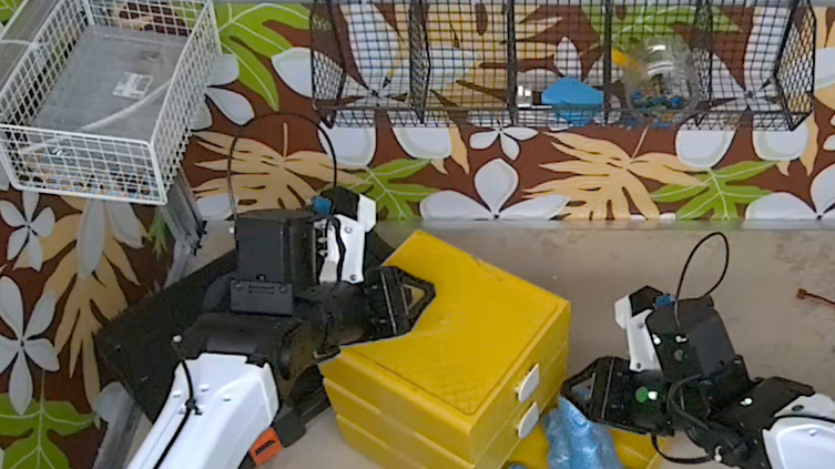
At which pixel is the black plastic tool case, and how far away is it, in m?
(197, 315), 0.626 m
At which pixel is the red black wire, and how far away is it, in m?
(802, 293), 1.144 m
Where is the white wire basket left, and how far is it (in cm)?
(90, 83), 87.1 cm
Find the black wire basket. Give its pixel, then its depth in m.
(465, 34), 0.982 m
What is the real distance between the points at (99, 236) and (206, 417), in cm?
62.8
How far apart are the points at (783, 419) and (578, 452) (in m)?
0.31
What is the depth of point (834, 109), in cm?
111.7
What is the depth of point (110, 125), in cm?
82.9
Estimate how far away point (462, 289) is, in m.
0.87
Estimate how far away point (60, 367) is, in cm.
95.1
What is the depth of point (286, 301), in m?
0.65
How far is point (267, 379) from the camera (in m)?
0.58
